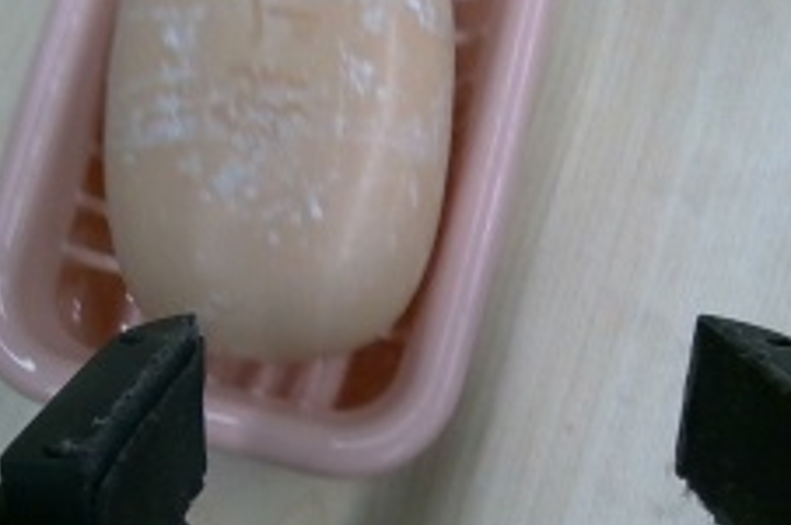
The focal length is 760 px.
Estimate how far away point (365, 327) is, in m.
0.124
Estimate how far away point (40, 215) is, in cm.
13.4
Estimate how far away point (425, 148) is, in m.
0.119
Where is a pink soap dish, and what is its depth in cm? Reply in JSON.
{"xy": [337, 414], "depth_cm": 12.8}
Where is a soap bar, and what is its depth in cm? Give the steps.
Pixel: (281, 54)
Opposite edges: (106, 129), (449, 129)
Apparent span = 449 - 106 = 343 px
Physical span ≈ 5.5 cm
Distance = focal length × physical span / apparent span = 760 × 5.5 / 343 = 12.2 cm
